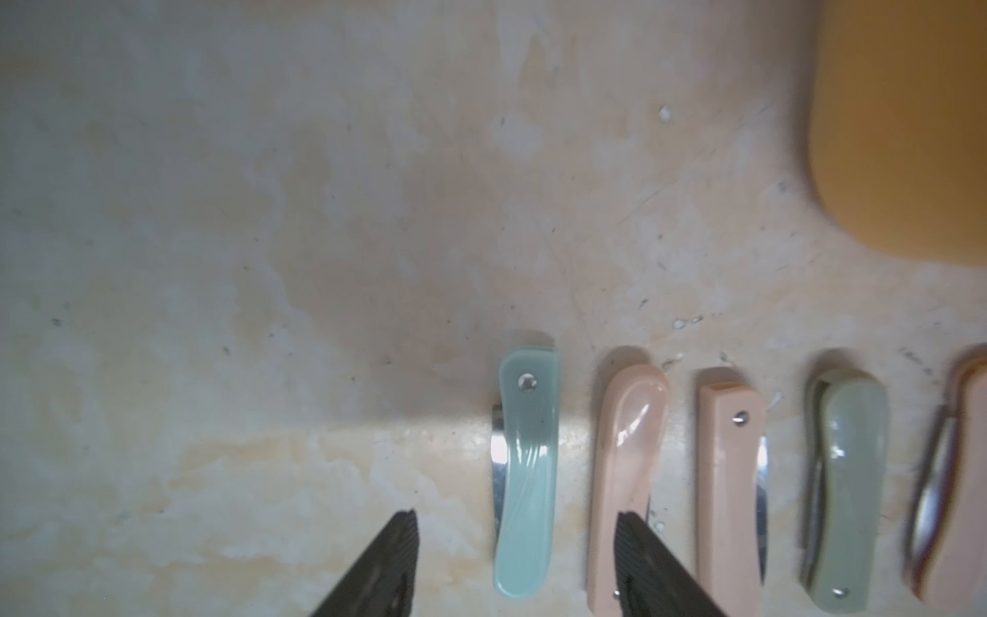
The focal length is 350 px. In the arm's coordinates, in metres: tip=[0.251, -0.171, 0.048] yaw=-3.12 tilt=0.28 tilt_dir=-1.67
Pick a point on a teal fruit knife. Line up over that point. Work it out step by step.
Teal fruit knife: at (527, 481)
Spot straight below the gripper: (496, 443)
Offset right in the image ~ 0.011 m
Offset up in the image ~ -0.015 m
Image right, in the arm's axes = (cos(yaw), sin(yaw)) = (cos(-3.12), sin(-3.12)) = (-1.000, -0.022)
Image up, in the arm's axes = (-sin(yaw), cos(yaw)) = (0.022, -1.000)
Move = offset right * image right + offset up * image up = 0.011 * (-1.000, -0.022) + (-0.015) * (0.022, -1.000) = (-0.011, 0.015) m
New position = tip + move = (0.251, -0.171) + (-0.011, 0.015) = (0.240, -0.156) m
Distance to move = sqrt((-0.011)**2 + 0.015**2) = 0.019 m
Lined up before the move (within 0.02 m)? 0.019 < 0.02, so yes
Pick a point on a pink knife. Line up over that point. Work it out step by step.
Pink knife: at (624, 453)
Spot straight below the gripper: (496, 443)
Offset right in the image ~ 0.045 m
Offset up in the image ~ -0.001 m
Image right, in the arm's axes = (cos(yaw), sin(yaw)) = (cos(-3.12), sin(-3.12)) = (-1.000, -0.022)
Image up, in the arm's axes = (-sin(yaw), cos(yaw)) = (0.022, -1.000)
Move = offset right * image right + offset up * image up = 0.045 * (-1.000, -0.022) + (-0.001) * (0.022, -1.000) = (-0.045, 0.000) m
New position = tip + move = (0.251, -0.171) + (-0.045, 0.000) = (0.206, -0.171) m
Distance to move = sqrt((-0.045)**2 + 0.000**2) = 0.045 m
Lined up before the move (within 0.02 m)? 0.045 >= 0.02, so no
